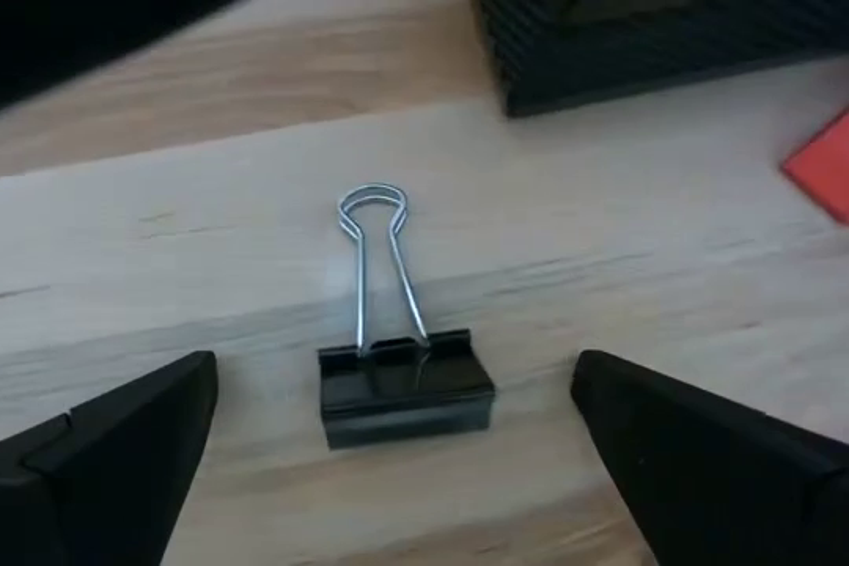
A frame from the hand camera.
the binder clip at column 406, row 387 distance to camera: 4.0 in
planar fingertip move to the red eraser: Right: 3.7 in; up: 1.7 in
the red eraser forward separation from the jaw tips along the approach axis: 0.8 in
